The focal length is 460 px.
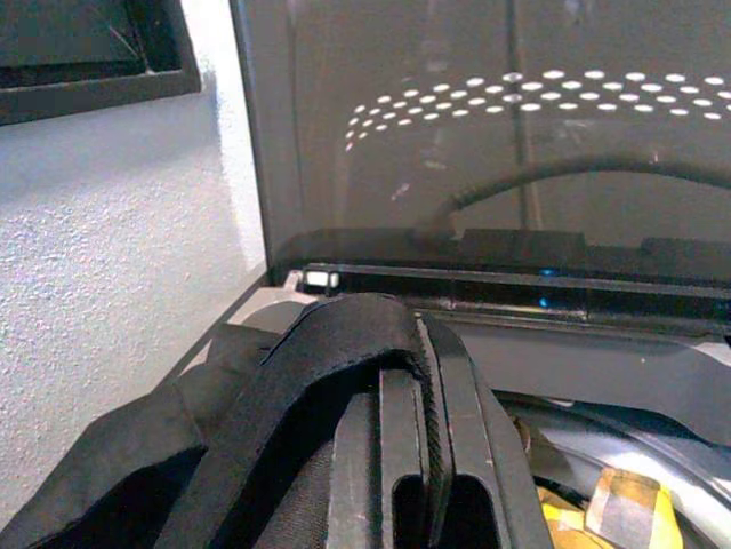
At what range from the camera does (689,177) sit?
287mm

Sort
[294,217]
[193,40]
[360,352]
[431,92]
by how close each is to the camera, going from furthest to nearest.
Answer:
[193,40] > [294,217] > [431,92] > [360,352]

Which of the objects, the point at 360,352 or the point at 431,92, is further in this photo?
the point at 431,92

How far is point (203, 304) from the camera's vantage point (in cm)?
61.2

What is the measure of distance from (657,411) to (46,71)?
1.819ft

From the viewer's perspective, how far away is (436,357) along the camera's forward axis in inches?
3.45

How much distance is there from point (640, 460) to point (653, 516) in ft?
0.149

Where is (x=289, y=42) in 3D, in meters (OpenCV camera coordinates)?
(-0.056, -0.166, 0.342)

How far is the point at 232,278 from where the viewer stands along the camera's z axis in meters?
0.667

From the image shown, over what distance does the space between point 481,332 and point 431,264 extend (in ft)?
0.210

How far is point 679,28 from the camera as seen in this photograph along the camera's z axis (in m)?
0.262

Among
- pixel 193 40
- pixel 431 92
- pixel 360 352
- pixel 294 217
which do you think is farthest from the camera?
pixel 193 40

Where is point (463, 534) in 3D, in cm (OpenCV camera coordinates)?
(1.4, 3.9, 6.7)

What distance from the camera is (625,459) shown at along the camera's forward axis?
379mm

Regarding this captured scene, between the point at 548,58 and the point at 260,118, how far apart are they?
21.7 cm

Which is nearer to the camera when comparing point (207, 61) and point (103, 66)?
point (103, 66)

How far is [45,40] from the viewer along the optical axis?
1.312 feet

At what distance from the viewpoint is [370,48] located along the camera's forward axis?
32.4 centimetres

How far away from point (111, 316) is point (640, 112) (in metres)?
0.492

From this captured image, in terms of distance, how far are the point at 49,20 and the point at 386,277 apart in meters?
0.372

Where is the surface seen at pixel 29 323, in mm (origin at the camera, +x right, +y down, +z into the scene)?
(-287, 48, 391)

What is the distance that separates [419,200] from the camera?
357 mm

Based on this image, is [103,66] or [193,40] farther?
[193,40]
